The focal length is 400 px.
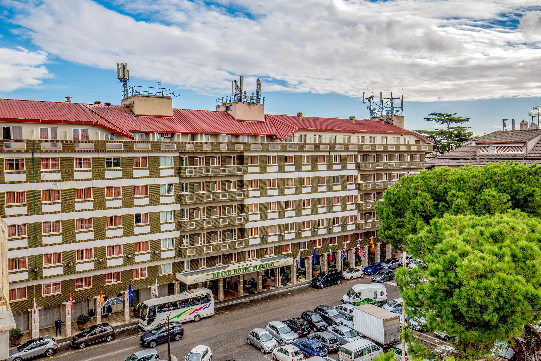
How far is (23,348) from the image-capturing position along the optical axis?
35.7 metres

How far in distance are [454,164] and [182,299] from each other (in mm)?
52179

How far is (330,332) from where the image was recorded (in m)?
39.9

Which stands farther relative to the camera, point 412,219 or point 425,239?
point 412,219

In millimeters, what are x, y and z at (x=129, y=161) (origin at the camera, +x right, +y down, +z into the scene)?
(-15550, -2048, 43781)

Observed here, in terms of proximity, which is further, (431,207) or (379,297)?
(379,297)

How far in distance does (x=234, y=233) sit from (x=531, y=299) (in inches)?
1550

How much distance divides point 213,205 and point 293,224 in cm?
1272

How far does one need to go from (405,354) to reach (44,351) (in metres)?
32.4

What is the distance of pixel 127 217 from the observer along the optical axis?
4403 centimetres

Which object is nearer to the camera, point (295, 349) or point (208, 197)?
point (295, 349)

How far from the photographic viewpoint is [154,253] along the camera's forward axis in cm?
4566

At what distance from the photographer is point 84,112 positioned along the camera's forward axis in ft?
144

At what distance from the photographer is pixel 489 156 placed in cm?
6631

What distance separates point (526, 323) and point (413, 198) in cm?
2687

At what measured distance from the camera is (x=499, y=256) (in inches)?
720

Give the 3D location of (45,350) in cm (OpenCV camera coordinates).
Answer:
(-2072, 1569, 3650)

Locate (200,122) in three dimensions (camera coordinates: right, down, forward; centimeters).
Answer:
(-935, -773, 5281)

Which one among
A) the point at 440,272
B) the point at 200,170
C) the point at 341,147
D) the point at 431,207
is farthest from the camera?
the point at 341,147

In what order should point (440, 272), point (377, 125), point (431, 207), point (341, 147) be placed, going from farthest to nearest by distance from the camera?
point (377, 125) → point (341, 147) → point (431, 207) → point (440, 272)

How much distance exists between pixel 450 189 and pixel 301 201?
22539mm

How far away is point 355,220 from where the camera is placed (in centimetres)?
6347

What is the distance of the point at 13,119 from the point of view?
3803 centimetres
